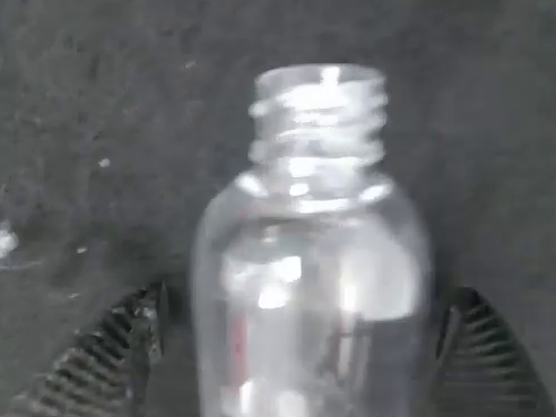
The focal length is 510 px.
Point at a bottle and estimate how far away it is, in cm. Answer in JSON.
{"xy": [311, 268], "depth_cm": 10.8}
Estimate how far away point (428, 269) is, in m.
0.115
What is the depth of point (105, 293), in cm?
12.2
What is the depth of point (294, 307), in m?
0.109
